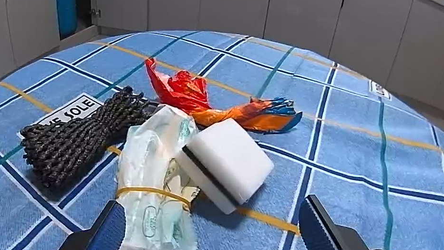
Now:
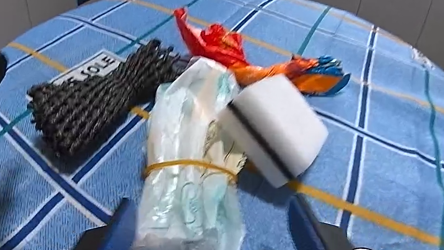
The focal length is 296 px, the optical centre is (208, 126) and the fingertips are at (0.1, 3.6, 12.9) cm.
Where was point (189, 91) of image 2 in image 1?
[154, 133]
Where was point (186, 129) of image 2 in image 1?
[150, 164]
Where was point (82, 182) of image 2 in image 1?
[66, 208]
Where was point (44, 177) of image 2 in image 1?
[34, 203]
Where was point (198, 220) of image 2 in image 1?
[157, 235]
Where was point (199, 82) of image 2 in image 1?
[163, 126]
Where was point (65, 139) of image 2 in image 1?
[53, 172]
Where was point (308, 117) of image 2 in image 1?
[254, 154]
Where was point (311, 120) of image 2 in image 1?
[258, 157]
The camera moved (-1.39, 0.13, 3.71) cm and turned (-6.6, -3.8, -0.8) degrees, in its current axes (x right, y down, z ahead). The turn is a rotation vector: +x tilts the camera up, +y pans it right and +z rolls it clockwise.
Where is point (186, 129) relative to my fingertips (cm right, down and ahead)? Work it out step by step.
Match in image 1: (150, 164)
Lens distortion: too large to triangulate
Depth ≈ 14.9 cm
Right of the camera = (x − centre x) × depth ÷ focal length = (186 − 208) × 14.9 ÷ 296 = -1.1 cm
Down from the camera = (y − centre y) × depth ÷ focal length = (129 − 126) × 14.9 ÷ 296 = 0.2 cm
From the fingertips = (right, down, depth) − fingertips = (-1.1, 0.2, 14.9) − (0.1, 3.6, 12.9) = (-1.2, -3.4, 2.0) cm
Is that point where the fingertips would close? no
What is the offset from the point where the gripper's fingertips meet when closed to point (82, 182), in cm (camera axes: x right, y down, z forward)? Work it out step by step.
Match in image 1: (66, 208)
Lens distortion: too large to triangulate
Depth ≈ 16.6 cm
Right of the camera ≈ -7.7 cm
Down from the camera ≈ 3.4 cm
From the fingertips = (right, down, depth) − fingertips = (-7.7, 3.4, 16.6) − (0.1, 3.6, 12.9) = (-7.8, -0.2, 3.7) cm
Is that point where the fingertips would close? no
